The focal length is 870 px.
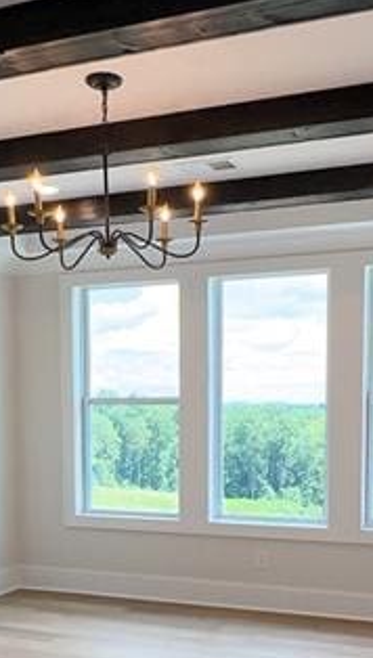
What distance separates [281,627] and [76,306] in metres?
2.65

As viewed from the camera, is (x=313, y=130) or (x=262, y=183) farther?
(x=262, y=183)

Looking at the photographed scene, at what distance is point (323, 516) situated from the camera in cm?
561

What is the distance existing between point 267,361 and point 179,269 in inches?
33.6

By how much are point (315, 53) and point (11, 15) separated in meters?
1.12

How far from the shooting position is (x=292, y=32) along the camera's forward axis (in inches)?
125

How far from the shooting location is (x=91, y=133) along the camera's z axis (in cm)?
411

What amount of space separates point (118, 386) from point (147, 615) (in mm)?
1644

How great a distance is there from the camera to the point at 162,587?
588 cm

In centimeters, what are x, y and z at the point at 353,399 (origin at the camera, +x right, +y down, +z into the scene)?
(102, 45, 555)

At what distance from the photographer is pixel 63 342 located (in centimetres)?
627

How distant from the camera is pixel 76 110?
387cm

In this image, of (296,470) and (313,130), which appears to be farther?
(296,470)

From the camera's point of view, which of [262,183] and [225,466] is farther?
[225,466]

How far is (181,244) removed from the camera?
587 cm

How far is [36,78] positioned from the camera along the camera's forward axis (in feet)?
11.4

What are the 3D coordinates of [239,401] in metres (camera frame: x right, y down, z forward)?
(0.35, 0.50, 5.89)

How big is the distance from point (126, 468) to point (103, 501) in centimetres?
31

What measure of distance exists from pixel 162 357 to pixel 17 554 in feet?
6.00

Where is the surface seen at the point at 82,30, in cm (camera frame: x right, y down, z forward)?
(-33, -89, 279)

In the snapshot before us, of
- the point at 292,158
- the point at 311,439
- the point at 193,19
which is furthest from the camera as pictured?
the point at 311,439

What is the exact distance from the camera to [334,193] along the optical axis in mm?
4872

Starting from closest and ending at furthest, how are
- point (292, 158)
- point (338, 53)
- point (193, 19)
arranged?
1. point (193, 19)
2. point (338, 53)
3. point (292, 158)
